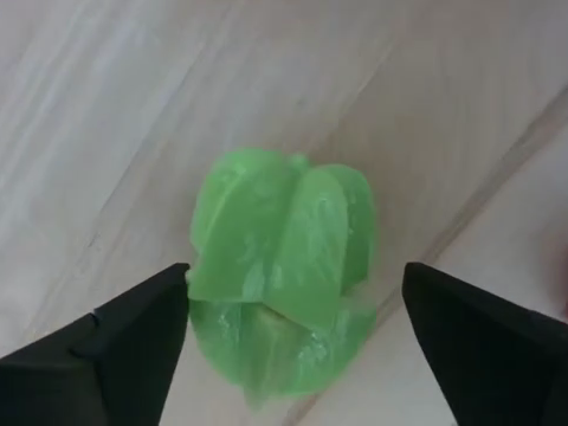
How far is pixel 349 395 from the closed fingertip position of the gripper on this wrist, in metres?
0.052

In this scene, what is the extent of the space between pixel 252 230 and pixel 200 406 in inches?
3.22

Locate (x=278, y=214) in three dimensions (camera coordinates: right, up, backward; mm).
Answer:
(-1, 0, -93)

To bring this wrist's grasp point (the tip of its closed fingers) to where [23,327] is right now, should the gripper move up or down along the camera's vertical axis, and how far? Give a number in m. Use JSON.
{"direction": "down", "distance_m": 0.021}

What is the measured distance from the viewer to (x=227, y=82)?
0.116m

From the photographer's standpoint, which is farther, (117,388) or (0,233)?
(0,233)

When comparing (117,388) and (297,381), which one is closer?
(117,388)

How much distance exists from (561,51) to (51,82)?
0.152m

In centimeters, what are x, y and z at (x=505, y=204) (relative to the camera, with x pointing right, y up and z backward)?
(6.8, 0.3, -12.0)

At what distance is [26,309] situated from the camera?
0.131m

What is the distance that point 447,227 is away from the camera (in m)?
0.122

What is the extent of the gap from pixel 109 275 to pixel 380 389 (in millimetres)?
101

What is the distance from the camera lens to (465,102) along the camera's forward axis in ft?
0.377

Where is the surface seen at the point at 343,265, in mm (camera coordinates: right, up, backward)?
(14, -13, -95)

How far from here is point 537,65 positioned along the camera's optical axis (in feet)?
0.370

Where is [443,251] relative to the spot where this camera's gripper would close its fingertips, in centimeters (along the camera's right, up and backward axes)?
(4.5, 0.8, -1.3)

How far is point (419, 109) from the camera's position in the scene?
0.116 meters

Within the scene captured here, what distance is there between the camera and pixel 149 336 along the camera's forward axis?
7.6 cm

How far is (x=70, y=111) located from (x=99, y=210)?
32mm

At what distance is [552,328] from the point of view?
69 mm

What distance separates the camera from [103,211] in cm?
12.4

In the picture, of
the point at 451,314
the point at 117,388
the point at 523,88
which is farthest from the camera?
the point at 523,88

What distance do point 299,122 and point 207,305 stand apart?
6.0 cm

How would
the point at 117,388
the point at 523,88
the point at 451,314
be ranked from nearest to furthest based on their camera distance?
the point at 117,388 < the point at 451,314 < the point at 523,88

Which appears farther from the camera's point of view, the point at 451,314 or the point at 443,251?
the point at 443,251

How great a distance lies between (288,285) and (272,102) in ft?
0.186

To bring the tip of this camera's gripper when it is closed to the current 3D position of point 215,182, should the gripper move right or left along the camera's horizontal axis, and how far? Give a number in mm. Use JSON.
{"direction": "left", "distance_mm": 23}
